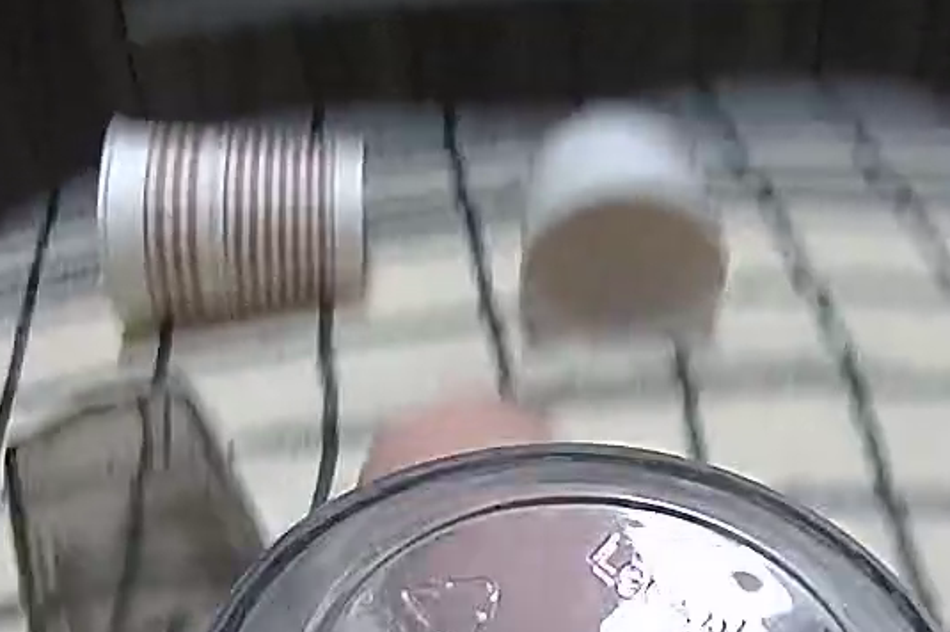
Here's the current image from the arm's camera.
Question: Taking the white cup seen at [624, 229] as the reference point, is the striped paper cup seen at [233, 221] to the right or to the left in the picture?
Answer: left

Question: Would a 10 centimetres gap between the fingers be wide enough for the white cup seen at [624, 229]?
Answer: yes

